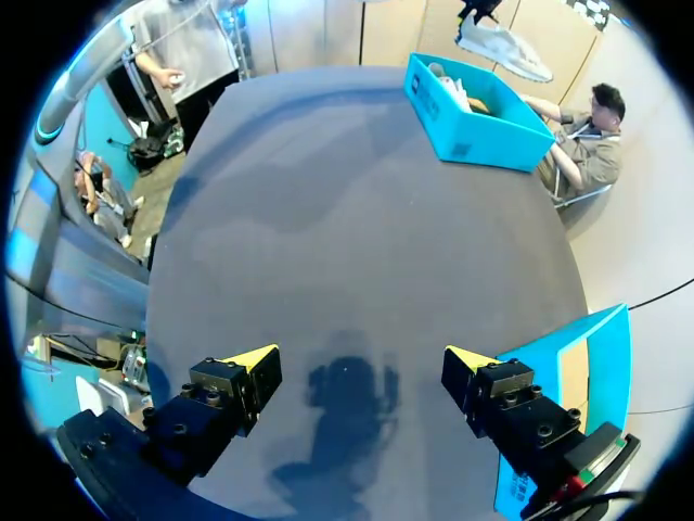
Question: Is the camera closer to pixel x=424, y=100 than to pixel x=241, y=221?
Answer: No.

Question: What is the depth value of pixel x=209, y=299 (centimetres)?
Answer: 32.1 centimetres.

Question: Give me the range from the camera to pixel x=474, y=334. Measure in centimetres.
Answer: 32.5 centimetres.

